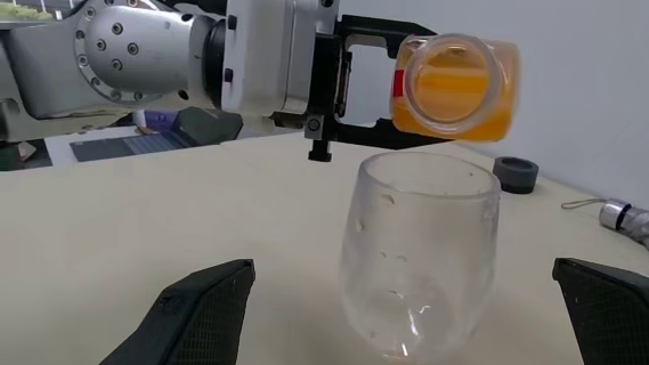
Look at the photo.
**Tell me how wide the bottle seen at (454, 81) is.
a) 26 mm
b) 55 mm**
b)

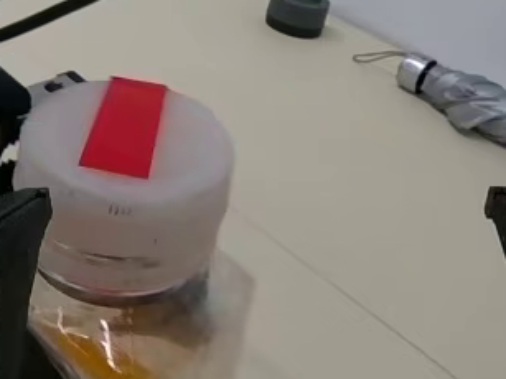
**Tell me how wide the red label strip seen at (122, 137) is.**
13 mm.

